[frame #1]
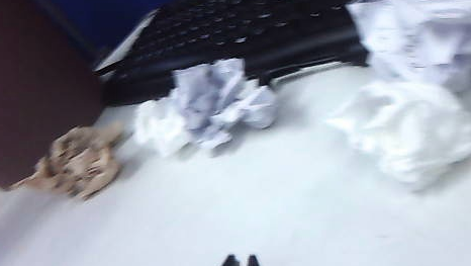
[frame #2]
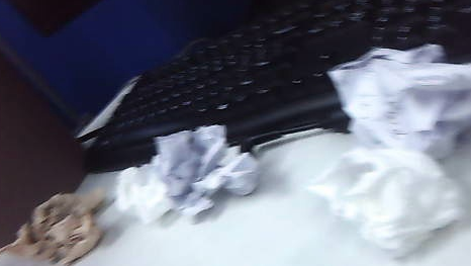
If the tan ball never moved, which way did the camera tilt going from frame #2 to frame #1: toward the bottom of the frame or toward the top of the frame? toward the bottom of the frame
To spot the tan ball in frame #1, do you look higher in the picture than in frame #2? yes
